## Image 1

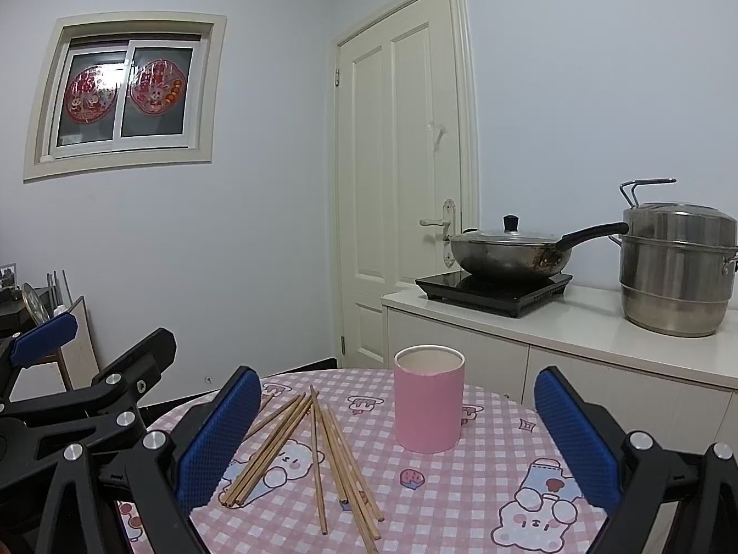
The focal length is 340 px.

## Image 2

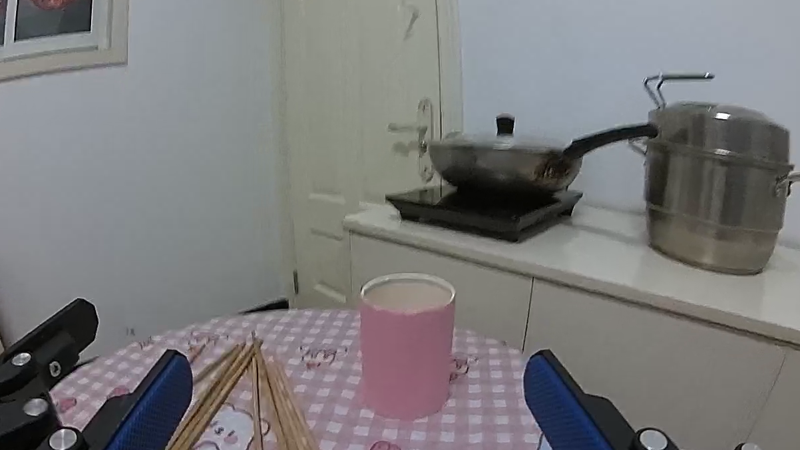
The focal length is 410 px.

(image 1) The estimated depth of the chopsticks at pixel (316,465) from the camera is 0.32 m.
